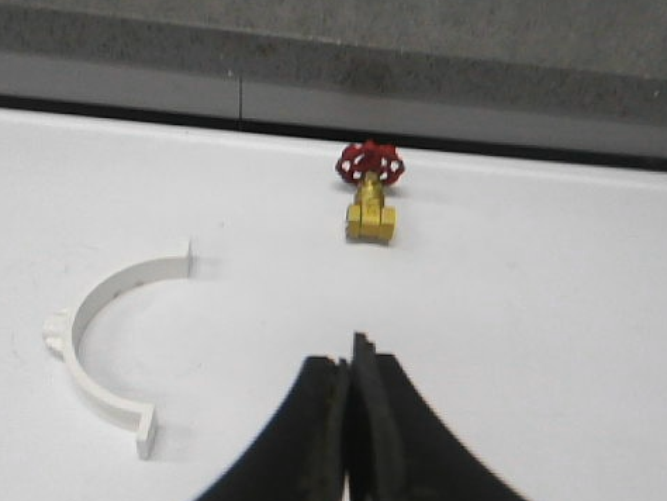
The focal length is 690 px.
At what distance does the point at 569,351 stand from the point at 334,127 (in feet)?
0.87

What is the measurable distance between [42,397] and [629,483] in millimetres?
328

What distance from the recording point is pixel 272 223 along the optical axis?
1.660ft

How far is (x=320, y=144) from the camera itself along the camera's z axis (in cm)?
58.1

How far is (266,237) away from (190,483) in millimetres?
188

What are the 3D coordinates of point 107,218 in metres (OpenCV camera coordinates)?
(-0.160, -0.022, 0.493)

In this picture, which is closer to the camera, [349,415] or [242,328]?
[349,415]

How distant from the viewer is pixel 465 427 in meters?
0.40

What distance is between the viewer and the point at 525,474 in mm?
381

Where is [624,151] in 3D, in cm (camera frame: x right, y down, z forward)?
(25.0, -8.5, 59.1)

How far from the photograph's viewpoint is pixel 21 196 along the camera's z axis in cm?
50.1

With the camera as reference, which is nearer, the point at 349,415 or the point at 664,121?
the point at 349,415

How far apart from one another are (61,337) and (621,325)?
357 millimetres

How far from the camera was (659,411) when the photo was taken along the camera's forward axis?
41.8cm

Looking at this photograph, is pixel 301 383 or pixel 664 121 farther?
pixel 664 121

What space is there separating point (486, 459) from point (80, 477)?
0.22 metres

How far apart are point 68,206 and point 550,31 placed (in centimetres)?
39.9

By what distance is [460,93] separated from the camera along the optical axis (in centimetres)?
54.8

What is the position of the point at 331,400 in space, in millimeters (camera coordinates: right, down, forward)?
(0, 23, 106)

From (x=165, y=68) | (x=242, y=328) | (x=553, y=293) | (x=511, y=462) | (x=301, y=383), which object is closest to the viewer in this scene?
(x=301, y=383)

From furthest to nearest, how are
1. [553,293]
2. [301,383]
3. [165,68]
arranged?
[165,68], [553,293], [301,383]

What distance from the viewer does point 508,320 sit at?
0.46 metres

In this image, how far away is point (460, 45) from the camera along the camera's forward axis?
0.53m
